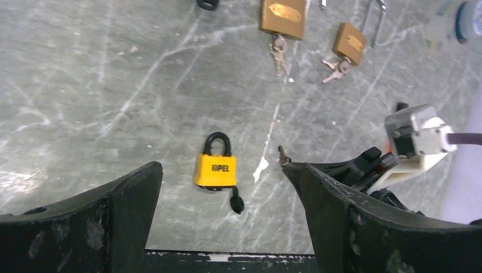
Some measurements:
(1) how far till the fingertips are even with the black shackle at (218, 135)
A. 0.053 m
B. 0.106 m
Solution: B.
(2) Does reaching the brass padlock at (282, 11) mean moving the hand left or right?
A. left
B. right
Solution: B.
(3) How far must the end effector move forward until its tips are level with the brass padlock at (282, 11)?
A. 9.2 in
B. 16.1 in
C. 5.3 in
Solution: A.
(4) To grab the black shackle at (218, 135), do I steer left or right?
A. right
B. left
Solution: B.
